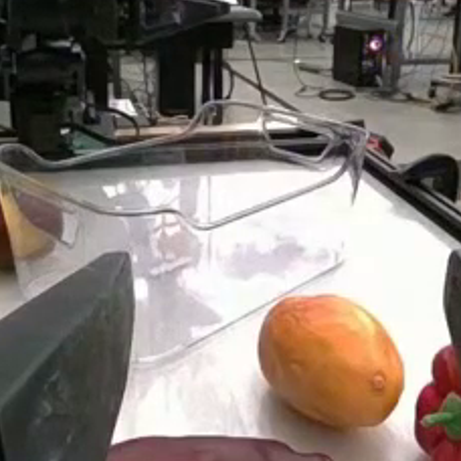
The span of the fruit located at (330, 358) from edge to edge is 0.073 meters.
Along the camera's viewing axis, the fruit located at (330, 358) is 0.328 meters out.
